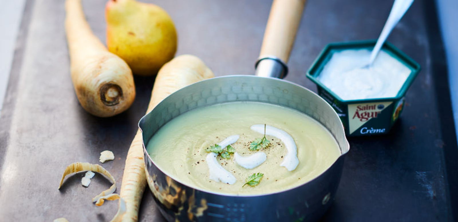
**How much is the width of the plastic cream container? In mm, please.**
88

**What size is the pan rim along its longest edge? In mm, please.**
148

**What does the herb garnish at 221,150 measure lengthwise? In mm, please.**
24

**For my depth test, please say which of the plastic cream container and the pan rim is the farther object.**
plastic cream container

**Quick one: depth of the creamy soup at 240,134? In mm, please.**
605

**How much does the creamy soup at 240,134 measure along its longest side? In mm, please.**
156

